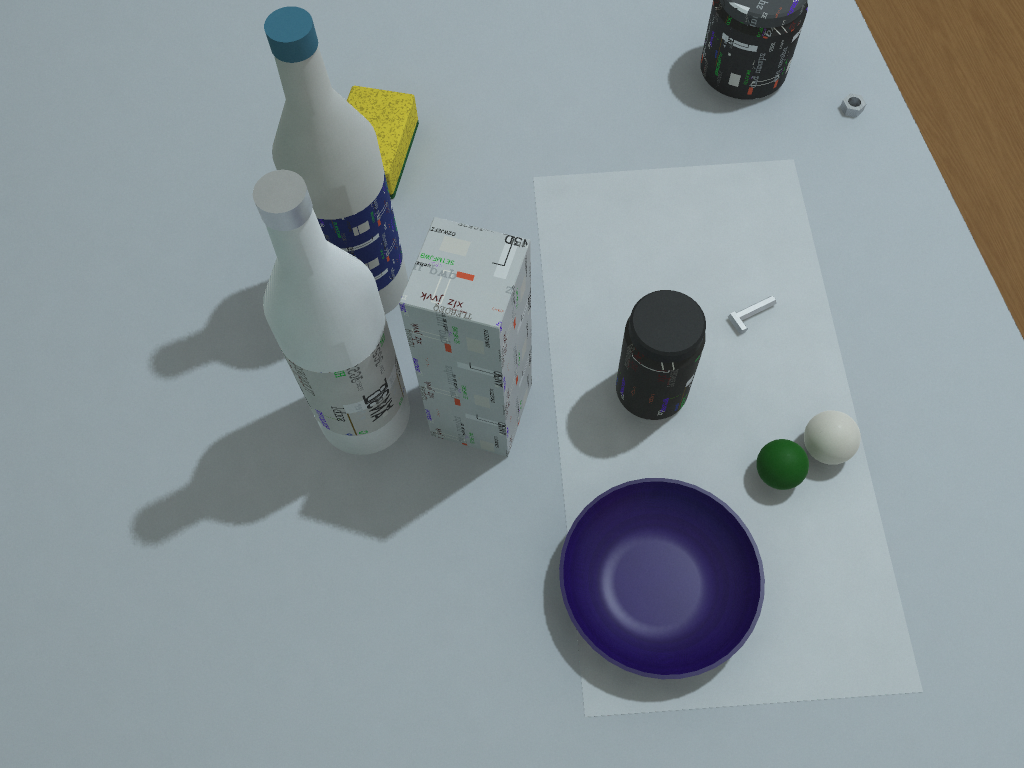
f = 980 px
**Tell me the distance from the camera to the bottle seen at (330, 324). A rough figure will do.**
Around 62 cm

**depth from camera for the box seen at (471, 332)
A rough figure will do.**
Around 62 cm

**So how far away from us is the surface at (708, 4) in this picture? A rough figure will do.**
Around 101 cm

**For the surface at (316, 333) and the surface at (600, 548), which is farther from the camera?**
The surface at (600, 548)

